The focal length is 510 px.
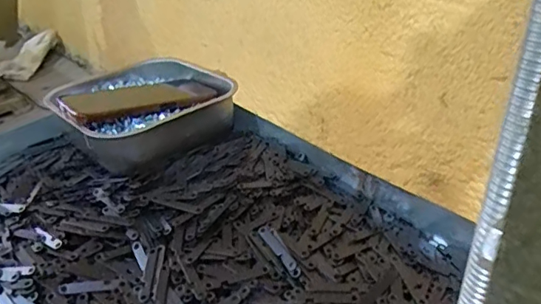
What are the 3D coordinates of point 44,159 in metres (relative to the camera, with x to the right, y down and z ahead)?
(-0.247, 0.008, 0.562)

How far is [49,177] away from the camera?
53.3cm

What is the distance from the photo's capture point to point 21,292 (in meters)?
0.40

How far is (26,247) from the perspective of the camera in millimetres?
444

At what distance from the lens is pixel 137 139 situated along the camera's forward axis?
0.50 m

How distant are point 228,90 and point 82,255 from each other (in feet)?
0.78

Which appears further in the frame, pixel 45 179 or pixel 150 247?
pixel 45 179

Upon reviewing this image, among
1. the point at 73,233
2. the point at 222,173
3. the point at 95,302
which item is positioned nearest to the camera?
the point at 95,302

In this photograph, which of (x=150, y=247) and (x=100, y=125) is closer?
(x=150, y=247)

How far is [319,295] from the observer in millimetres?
384

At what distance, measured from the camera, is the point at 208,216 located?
0.45m

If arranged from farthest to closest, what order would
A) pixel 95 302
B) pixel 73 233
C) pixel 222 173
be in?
pixel 222 173 > pixel 73 233 > pixel 95 302

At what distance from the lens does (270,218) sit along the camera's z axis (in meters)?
0.46

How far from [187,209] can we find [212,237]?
1.53 inches

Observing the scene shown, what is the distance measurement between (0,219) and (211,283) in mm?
223

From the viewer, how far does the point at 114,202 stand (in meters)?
0.47

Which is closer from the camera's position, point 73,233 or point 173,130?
point 73,233

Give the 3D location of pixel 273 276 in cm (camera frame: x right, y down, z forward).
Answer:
(0.3, 9.8, 40.3)

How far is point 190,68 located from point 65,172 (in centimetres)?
20.4

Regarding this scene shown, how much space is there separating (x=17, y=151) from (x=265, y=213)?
300 mm

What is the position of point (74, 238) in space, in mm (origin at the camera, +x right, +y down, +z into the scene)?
(-170, 75, 447)

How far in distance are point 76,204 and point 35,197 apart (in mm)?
53

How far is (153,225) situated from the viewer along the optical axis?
45.0cm
